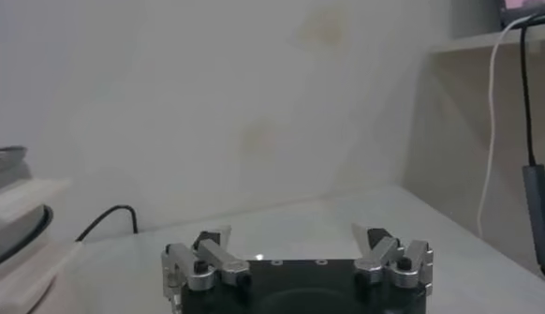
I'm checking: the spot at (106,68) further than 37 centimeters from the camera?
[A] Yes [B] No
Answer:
A
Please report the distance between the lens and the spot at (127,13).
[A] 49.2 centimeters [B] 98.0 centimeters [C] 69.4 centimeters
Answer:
A
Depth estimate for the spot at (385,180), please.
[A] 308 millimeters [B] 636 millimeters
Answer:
B
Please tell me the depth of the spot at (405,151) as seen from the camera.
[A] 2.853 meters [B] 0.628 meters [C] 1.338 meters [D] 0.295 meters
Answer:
B
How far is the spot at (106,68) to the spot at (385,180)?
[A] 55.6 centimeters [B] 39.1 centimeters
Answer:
A
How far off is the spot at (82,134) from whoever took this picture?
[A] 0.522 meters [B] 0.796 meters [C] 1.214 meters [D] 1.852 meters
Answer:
A
